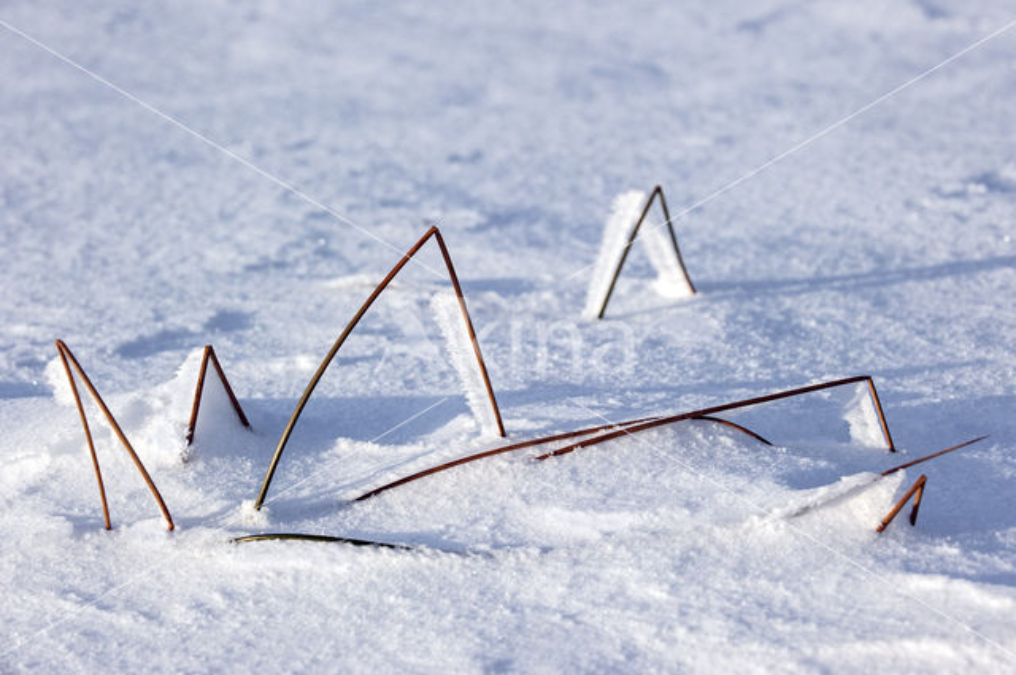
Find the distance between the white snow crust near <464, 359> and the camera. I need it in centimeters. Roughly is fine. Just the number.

115

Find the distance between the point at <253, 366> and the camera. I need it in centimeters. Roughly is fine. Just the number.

134

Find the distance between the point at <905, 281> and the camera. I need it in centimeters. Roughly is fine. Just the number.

151

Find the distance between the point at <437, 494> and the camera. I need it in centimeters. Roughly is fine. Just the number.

106

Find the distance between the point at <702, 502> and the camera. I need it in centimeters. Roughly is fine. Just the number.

103

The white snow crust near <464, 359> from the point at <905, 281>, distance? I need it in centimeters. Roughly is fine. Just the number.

58

